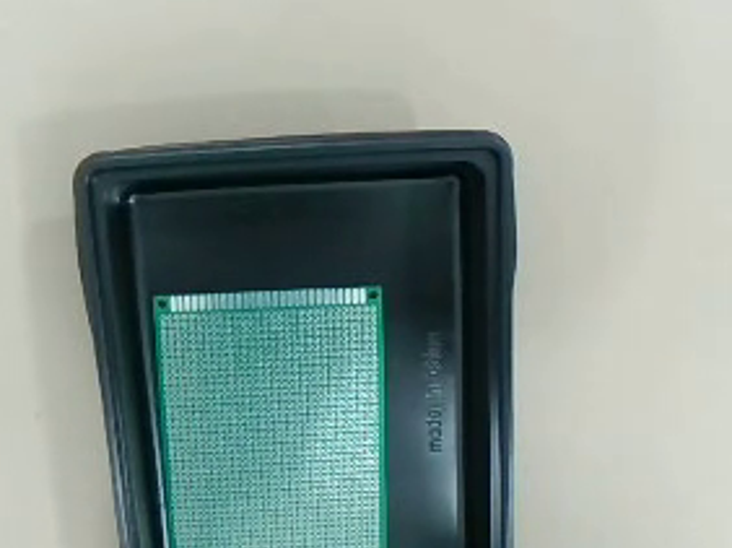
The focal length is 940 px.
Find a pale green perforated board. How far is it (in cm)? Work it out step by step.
Location: (271, 377)
Opposite edges: (166, 455), (383, 445)
Size in the image = √((383 − 166)² + (455 − 445)²) = 217 px
Actual size ≈ 7.8 cm
Distance = focal length × actual size / size in the image = 940 × 7.8 / 217 = 33.8 cm
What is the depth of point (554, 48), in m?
0.307
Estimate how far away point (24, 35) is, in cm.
29.8
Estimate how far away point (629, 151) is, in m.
0.316
